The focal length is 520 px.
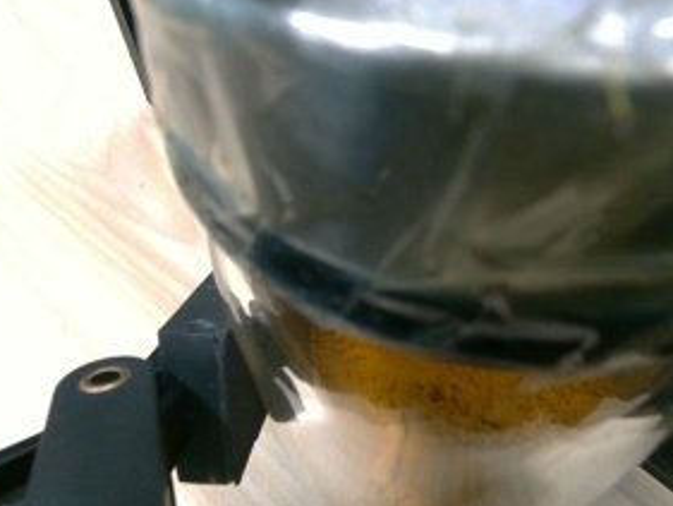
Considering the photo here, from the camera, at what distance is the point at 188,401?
0.075 meters

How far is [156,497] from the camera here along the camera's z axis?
51 millimetres

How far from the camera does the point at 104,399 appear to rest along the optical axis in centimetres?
6.5

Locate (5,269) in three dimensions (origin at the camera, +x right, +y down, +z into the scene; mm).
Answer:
(-123, 6, 209)

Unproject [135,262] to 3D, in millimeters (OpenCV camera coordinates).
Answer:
(-76, 4, 210)

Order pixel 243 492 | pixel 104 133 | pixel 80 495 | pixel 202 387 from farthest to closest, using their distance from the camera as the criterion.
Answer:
pixel 104 133, pixel 243 492, pixel 202 387, pixel 80 495

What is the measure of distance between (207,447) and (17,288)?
0.530 ft

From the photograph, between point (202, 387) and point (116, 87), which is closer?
point (202, 387)

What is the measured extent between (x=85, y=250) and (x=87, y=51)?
145 mm

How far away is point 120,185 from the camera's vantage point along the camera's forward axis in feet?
0.770

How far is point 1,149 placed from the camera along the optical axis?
251 millimetres

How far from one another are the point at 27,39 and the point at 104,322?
0.669 feet

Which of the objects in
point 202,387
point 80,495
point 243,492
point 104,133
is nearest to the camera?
point 80,495

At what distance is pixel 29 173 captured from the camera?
0.241 metres

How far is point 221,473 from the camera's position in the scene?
0.076 metres

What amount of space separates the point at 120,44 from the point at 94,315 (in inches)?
7.00

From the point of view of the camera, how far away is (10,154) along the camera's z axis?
24.9cm

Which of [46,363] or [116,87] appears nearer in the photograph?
[46,363]

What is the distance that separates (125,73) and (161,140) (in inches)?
2.42

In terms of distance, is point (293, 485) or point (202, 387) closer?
point (202, 387)

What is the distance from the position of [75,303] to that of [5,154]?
3.79 inches

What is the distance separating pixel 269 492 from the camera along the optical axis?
15.2cm

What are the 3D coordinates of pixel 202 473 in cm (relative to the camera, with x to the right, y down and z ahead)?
(-1.9, 3.1, 7.6)
